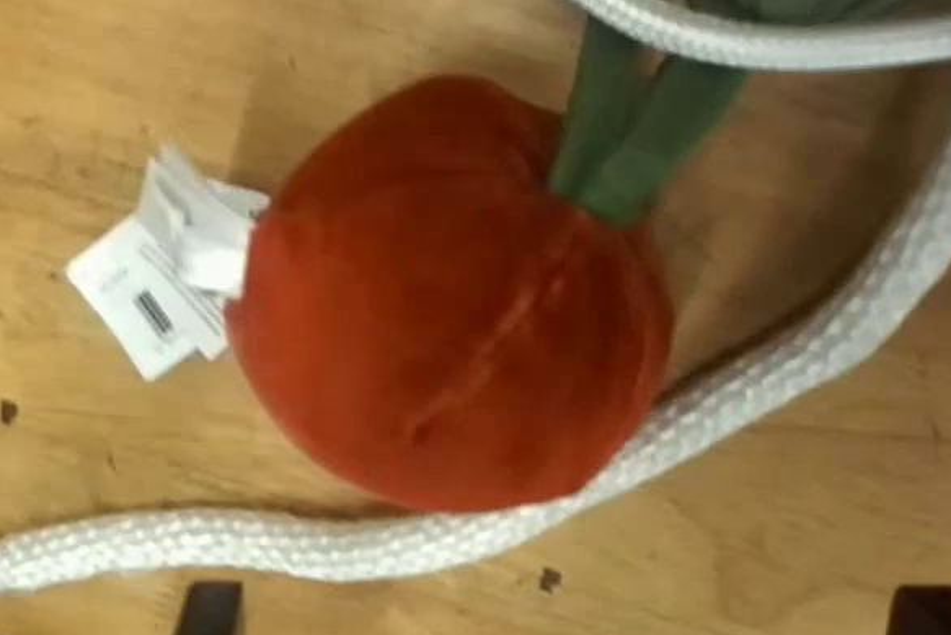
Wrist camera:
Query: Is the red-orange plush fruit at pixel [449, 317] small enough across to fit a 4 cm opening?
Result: no
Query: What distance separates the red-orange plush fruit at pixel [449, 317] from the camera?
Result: approx. 7.5 in
